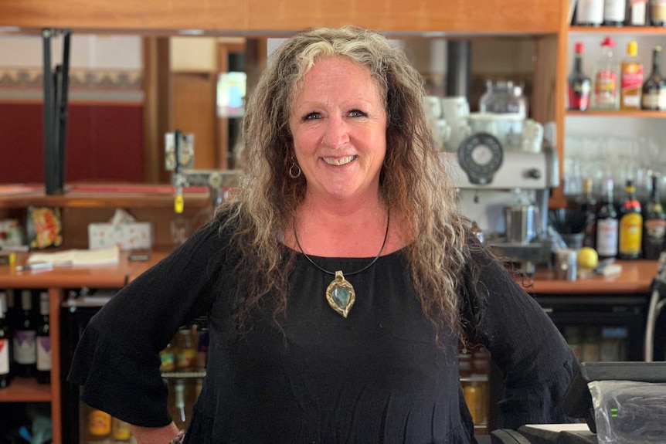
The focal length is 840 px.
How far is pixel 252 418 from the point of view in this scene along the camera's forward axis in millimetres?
1479

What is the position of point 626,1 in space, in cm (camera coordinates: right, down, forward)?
(131, -98, 374)

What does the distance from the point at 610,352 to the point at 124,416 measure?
225cm

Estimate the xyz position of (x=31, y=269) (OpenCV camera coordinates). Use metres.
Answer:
(-1.13, 0.18, 3.14)

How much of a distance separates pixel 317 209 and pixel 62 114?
239cm

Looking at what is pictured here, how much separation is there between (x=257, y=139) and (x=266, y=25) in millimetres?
1959

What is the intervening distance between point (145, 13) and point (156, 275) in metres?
2.20

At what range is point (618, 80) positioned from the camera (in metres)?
3.87

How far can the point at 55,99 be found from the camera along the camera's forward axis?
3.61 meters

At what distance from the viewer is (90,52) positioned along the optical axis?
260 inches

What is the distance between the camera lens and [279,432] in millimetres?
1462

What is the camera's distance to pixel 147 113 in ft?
22.0

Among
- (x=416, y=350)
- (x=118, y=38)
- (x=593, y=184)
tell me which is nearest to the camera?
(x=416, y=350)

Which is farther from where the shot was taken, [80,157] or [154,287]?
[80,157]

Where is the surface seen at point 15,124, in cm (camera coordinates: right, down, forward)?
(-249, -77, 660)

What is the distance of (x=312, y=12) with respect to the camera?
352 cm

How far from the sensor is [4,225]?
357cm

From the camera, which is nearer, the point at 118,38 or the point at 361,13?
the point at 361,13

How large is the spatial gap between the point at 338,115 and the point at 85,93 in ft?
18.2

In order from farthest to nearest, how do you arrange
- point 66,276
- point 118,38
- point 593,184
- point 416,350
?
point 118,38
point 593,184
point 66,276
point 416,350

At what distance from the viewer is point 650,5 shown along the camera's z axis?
368 cm

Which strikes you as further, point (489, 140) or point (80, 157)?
point (80, 157)

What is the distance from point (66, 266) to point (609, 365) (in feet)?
8.38
